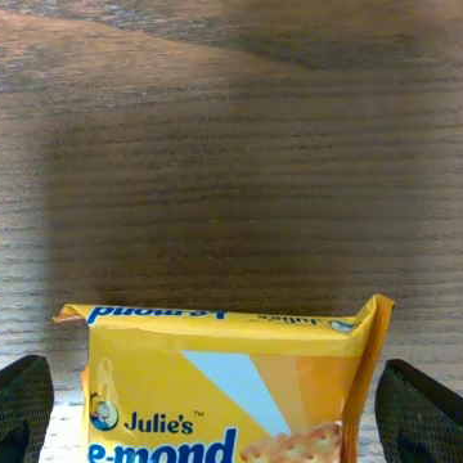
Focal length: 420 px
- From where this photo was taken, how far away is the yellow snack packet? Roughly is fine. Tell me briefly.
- 9 centimetres from the camera.
